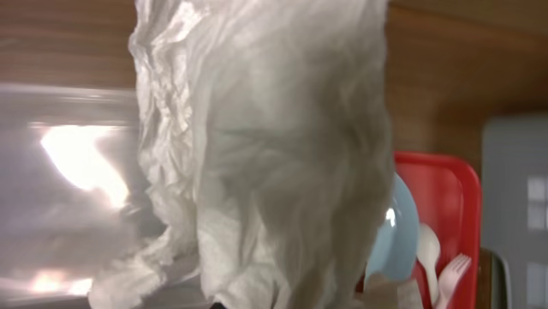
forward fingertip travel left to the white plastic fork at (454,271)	16.0 cm
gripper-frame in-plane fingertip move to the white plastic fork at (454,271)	21.2 cm to the right and 19.2 cm down
